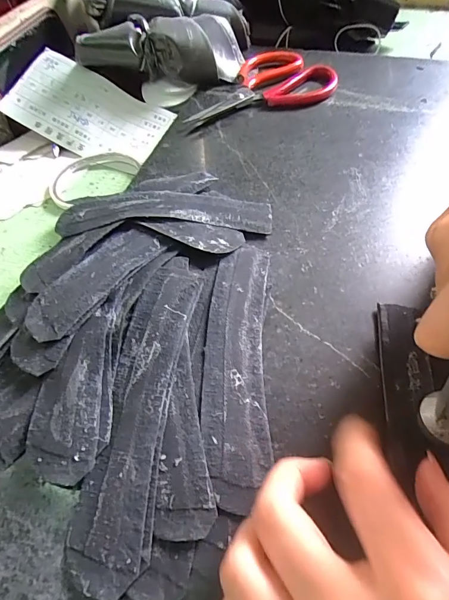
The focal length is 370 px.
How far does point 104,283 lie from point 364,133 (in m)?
0.29

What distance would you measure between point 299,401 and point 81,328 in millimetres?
134

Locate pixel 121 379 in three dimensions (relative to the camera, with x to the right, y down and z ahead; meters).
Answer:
(-0.058, 0.045, 0.210)

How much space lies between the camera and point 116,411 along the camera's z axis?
20.1cm

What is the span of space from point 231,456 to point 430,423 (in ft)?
0.33

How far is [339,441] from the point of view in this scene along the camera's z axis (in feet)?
0.55

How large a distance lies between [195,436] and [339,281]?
5.49 inches

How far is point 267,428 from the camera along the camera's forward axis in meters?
0.20

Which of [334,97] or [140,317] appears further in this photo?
[334,97]

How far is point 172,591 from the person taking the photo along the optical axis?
158 mm

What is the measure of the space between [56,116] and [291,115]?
250mm

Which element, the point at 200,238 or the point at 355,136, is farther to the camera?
the point at 355,136

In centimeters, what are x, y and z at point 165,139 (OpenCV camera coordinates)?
(-5.9, -15.9, 36.7)

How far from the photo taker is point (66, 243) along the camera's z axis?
0.886ft

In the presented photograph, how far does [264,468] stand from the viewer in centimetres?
18.4

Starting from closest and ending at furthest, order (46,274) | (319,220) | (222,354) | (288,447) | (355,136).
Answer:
(288,447), (222,354), (46,274), (319,220), (355,136)

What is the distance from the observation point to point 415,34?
61.2 cm

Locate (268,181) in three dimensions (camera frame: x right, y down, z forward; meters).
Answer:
(0.038, -0.102, 0.319)

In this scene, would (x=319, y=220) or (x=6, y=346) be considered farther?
(x=319, y=220)

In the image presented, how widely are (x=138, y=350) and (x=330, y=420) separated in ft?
0.37

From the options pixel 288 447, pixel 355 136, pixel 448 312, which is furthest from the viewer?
pixel 355 136

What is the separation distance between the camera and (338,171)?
0.33 meters

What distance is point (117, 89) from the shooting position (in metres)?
0.41
